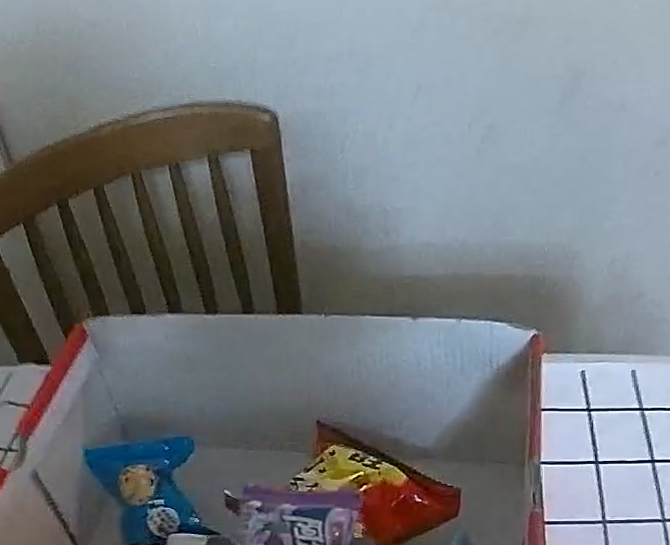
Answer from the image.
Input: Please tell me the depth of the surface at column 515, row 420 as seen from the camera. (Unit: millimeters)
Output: 432 mm.
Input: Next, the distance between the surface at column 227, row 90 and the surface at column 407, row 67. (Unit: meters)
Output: 0.273 m.
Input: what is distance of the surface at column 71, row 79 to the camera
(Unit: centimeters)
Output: 111.2 cm.
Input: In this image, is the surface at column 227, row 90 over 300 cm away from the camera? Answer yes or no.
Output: No.
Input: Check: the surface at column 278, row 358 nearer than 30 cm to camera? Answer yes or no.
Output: No.
